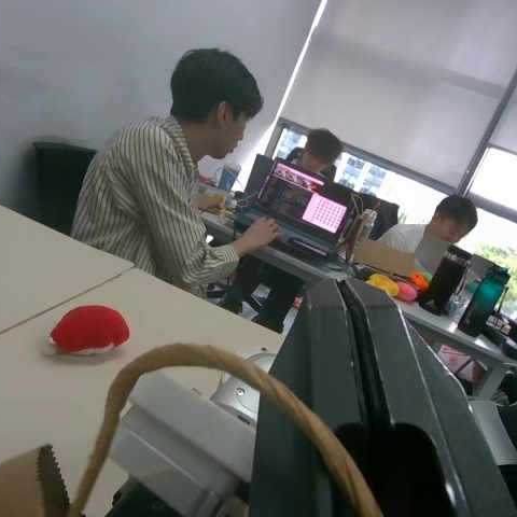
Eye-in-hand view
Is the red plush toy's width under 8.3cm? Answer yes or no.

yes

what depth is the red plush toy at

44.2cm

